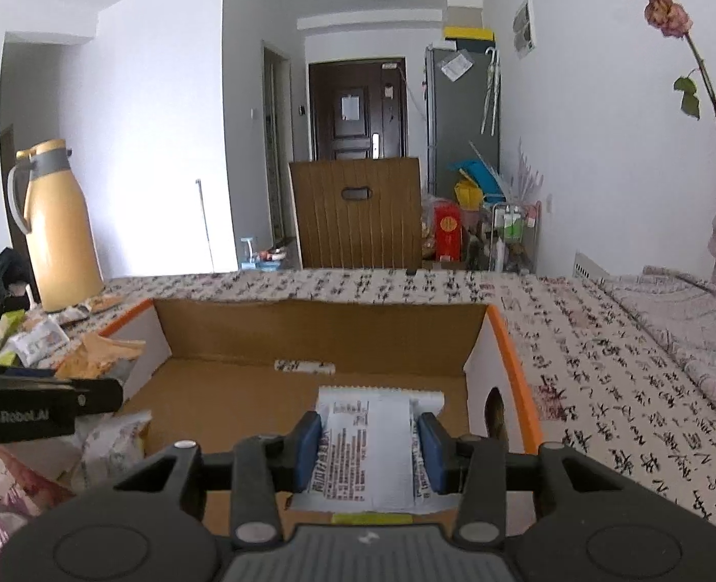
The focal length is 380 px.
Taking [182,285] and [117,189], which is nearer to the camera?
[182,285]

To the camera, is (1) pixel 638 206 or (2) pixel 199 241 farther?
(2) pixel 199 241

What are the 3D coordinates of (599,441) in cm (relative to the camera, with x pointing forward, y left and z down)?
(22.4, -18.0, 10.7)

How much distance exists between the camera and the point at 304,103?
417.7 centimetres

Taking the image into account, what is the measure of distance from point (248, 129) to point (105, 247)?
1.646 m

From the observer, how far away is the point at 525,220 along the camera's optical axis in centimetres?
180.0

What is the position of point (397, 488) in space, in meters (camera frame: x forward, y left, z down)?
(0.106, -0.012, 0.060)

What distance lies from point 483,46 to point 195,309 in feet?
10.117

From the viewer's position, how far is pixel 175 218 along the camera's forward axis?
2.722 meters

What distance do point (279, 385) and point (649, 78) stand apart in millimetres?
1150

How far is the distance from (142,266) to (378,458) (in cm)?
339.1

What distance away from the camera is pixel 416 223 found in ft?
3.726

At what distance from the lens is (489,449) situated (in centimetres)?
8.2

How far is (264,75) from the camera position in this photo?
314.3 centimetres

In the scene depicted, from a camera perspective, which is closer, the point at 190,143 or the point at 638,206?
the point at 638,206

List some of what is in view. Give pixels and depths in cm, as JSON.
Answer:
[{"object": "thin white stick packet", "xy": [377, 452], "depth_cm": 11.6}]

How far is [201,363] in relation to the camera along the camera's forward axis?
0.354 metres

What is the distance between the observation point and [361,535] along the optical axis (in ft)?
0.169
